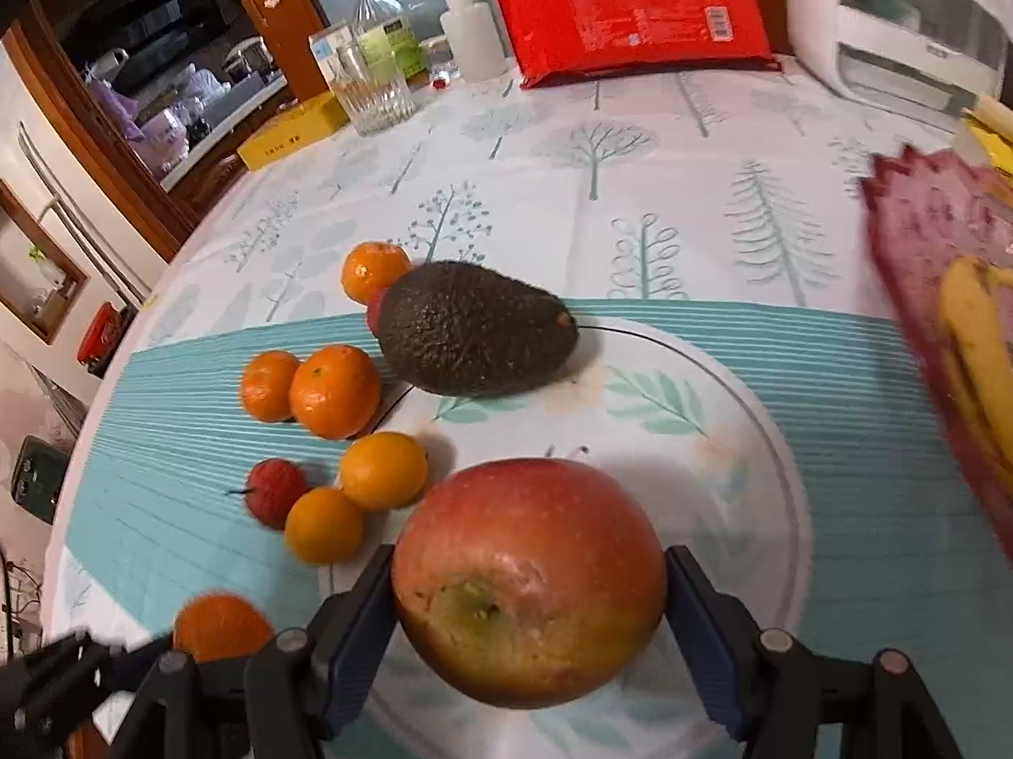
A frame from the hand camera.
> If someone meant to list the dark avocado and the red apple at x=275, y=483 from left to right but mistakenly went right to left, which would they name first, the dark avocado or the red apple?
a. the red apple
b. the dark avocado
b
> Turning the image 90 degrees clockwise, in which half would the red apple land, bottom or top?
a. top
b. bottom
a
> If detections are sorted by top-left-origin y in ascending order, which comes first, the red apple or the dark avocado?
a. the red apple
b. the dark avocado
b
